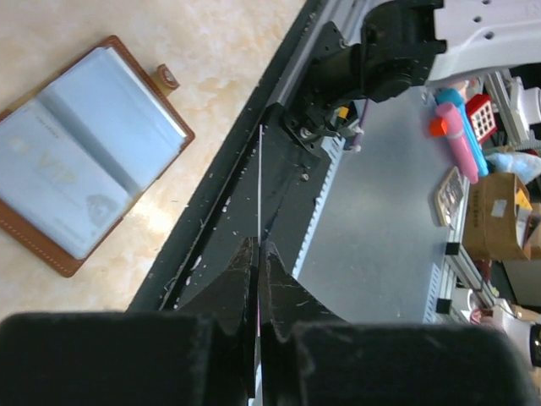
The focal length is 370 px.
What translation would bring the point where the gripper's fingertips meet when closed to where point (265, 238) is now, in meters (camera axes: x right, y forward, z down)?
(-0.001, 0.238, 0.018)

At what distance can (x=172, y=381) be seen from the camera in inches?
1.15

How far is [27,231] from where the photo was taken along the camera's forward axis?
8.92 inches

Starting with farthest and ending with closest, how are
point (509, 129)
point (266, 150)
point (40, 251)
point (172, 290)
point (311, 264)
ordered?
point (509, 129) > point (311, 264) > point (266, 150) > point (172, 290) > point (40, 251)

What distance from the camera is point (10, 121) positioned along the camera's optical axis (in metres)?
0.222

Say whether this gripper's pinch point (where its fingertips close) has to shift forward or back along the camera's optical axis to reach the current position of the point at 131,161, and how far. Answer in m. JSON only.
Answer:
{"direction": "forward", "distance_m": 0.126}

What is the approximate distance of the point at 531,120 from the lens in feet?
3.942

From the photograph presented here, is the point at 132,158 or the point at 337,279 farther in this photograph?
the point at 337,279

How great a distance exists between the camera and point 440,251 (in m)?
0.734

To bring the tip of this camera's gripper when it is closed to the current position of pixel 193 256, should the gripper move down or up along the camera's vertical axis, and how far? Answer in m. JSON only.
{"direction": "down", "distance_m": 0.029}

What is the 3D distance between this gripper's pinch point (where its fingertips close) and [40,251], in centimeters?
16.8

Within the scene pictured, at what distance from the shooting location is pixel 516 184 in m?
2.851

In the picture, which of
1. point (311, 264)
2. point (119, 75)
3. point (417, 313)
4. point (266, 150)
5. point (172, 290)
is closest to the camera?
point (119, 75)

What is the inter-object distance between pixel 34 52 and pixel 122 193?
0.112 meters

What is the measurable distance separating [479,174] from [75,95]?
869 mm

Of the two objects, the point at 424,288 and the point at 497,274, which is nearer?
the point at 424,288

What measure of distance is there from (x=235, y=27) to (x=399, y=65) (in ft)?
0.569

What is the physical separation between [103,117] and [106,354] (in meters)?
0.267

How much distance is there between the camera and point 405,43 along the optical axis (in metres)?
0.352

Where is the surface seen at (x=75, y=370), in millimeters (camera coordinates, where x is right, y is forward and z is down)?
(-16, 30, 14)

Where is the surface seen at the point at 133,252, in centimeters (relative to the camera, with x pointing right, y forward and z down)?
(-10.8, 28.3, 3.9)

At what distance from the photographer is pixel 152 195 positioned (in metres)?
0.300

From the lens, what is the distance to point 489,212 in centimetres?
287.7

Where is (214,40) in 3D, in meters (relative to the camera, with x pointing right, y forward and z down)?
(-0.056, 0.362, -0.163)

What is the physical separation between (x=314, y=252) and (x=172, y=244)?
7.60 inches

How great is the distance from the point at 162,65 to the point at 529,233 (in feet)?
11.272

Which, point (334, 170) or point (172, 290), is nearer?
point (172, 290)
